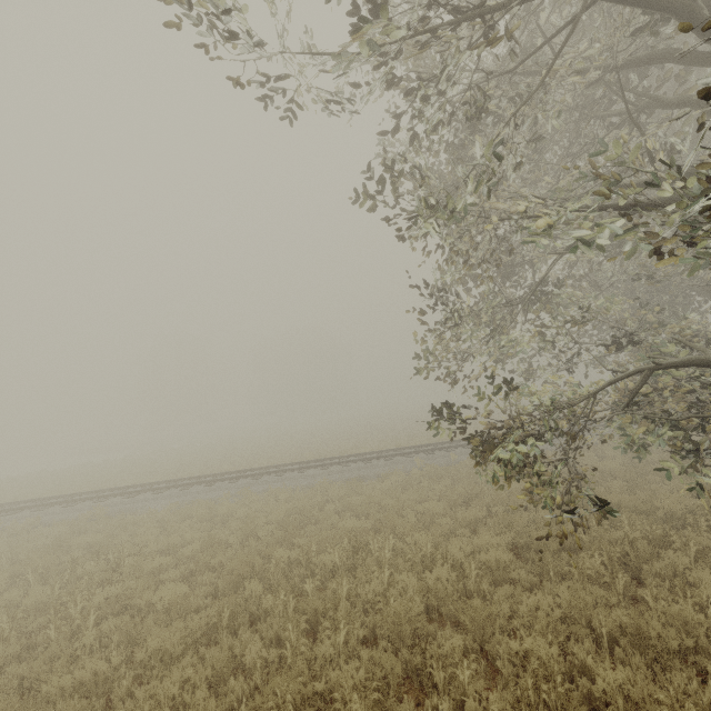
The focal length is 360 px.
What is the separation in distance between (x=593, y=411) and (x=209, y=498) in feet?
48.1

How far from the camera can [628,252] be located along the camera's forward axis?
399cm

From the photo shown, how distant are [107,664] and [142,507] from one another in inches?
424

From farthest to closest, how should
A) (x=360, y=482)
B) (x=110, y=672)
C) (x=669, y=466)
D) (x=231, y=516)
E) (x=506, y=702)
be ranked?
(x=360, y=482), (x=231, y=516), (x=669, y=466), (x=110, y=672), (x=506, y=702)

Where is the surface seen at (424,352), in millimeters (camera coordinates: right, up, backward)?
(1826, 73, -9352)

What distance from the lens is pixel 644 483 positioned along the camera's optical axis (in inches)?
456

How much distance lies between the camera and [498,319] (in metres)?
11.0

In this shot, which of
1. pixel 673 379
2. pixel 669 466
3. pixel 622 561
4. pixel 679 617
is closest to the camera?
pixel 679 617

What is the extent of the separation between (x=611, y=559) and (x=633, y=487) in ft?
20.0

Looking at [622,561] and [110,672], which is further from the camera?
[622,561]

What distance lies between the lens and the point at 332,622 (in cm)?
585

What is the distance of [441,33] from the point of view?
4.73m

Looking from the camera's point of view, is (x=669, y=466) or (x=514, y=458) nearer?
(x=514, y=458)

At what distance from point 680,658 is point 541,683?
88.7 inches

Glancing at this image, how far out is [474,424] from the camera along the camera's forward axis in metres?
28.2

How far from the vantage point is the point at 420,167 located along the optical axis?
6008mm

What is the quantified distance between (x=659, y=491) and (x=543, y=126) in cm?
1063

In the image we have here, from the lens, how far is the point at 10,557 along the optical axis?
36.4 feet

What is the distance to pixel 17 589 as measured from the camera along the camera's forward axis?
815cm

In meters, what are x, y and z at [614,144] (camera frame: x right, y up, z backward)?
(3.15, 2.56, -4.32)

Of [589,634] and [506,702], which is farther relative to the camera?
[589,634]
